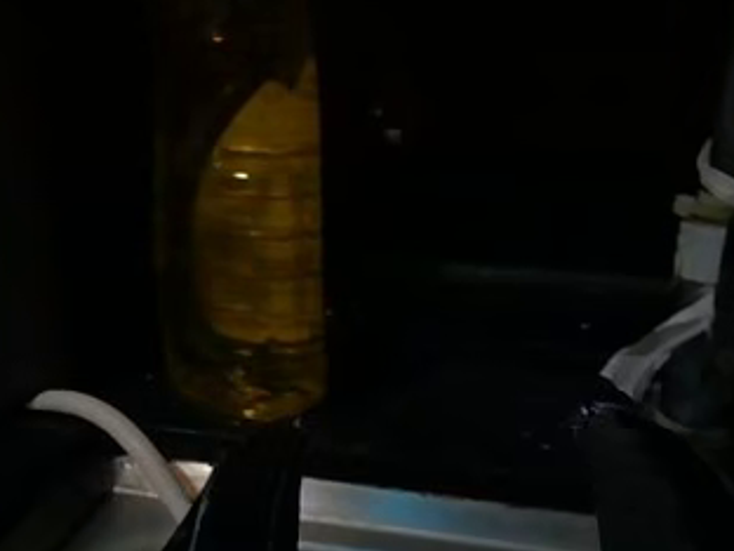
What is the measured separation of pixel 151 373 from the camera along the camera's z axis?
0.483 metres

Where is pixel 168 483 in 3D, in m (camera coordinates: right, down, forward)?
(-0.086, 0.090, 0.411)

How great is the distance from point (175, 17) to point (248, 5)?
3.3cm

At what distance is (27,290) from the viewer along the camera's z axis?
0.433 metres

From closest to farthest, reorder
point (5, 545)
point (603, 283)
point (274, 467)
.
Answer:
point (274, 467)
point (5, 545)
point (603, 283)

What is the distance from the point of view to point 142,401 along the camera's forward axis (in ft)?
1.518

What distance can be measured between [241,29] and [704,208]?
202mm

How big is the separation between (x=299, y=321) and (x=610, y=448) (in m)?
0.341

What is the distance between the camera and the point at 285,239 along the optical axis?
16.78 inches

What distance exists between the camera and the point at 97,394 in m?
0.464

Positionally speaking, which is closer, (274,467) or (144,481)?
(274,467)

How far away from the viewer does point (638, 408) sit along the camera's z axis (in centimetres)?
37.3

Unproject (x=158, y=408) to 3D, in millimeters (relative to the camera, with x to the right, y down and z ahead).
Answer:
(-100, 63, 458)

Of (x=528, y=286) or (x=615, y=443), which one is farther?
(x=528, y=286)

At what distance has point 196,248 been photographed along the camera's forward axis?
0.442m

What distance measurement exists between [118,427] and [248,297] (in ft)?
0.268

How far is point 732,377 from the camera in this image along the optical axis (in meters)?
0.355

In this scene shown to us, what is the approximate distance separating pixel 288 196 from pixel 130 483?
0.492 ft

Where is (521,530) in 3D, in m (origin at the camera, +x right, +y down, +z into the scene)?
(0.064, 0.106, 0.395)

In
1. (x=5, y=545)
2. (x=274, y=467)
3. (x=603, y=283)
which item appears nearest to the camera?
(x=274, y=467)

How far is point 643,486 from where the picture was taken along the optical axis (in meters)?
0.090

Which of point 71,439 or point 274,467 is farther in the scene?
point 71,439

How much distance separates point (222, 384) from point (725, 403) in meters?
0.228
